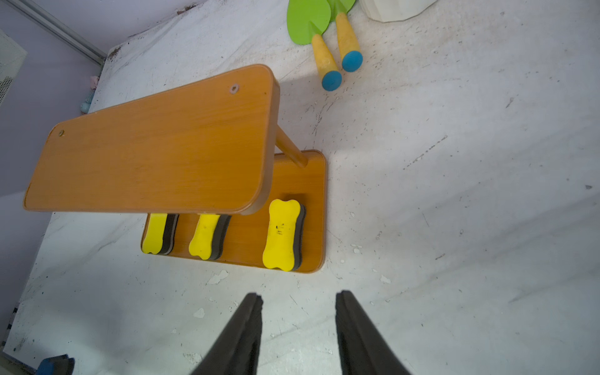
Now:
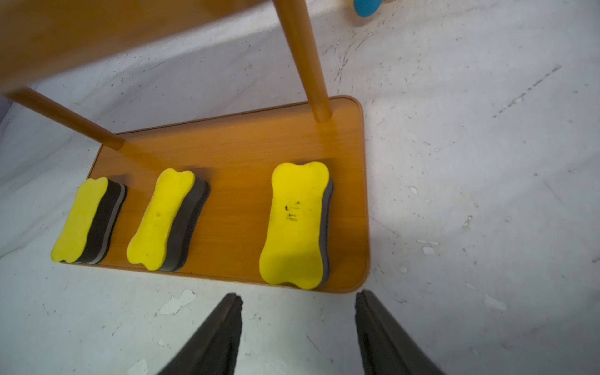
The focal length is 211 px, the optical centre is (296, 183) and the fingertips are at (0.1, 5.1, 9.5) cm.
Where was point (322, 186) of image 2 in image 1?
[296, 215]
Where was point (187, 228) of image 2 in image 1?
[221, 234]
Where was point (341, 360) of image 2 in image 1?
[307, 308]
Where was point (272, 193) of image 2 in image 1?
[269, 218]
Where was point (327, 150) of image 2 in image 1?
[303, 187]
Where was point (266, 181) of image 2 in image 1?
[267, 206]
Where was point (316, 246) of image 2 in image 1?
[291, 249]
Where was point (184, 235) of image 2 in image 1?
[220, 238]
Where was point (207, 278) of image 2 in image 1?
[235, 264]
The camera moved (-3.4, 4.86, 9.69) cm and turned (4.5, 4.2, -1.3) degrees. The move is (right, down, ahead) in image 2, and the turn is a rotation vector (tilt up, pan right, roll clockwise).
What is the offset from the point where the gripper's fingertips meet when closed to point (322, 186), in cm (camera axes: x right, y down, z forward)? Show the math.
In image 1: (296, 215)
Lens distortion: small
With the camera's turn undone = (296, 215) rotated by (-4.5, -4.2, 1.3) degrees = (279, 232)
Parallax in y = 232 - 186 = 46 px
Pixels from centre = 232 - 183 = 49 px
Depth = (focal length * move down - pixels from centre * move ahead) / parallax = (211 * 4.86 - 49 * 9.69) / 46 = (1025.46 - 474.81) / 46 = 550.65 / 46 = 12.0 cm
Right of the camera = (x - centre x) * depth / focal length = (322 - 296) * 12.0 / 211 = 1.5 cm
Down from the camera = (y - centre y) * depth / focal length = (186 - 183) * 12.0 / 211 = 0.2 cm
Offset = (right, down, depth) - fingertips = (1.5, 0.2, 12.0) - (0.1, 5.1, 9.5) = (1.4, -4.9, 2.5) cm
Between the fingers? no
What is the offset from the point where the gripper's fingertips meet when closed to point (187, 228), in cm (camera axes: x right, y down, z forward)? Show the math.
In image 1: (221, 234)
Lens distortion: small, but non-square pixels can throw off triangulation
Depth: about 16.4 cm
Right of the camera: about -8.5 cm
Down from the camera: about 3.3 cm
Offset = (right, down, depth) - fingertips = (-8.5, 3.3, 16.4) - (0.1, 5.1, 9.5) = (-8.6, -1.8, 6.9) cm
Between the fingers? no
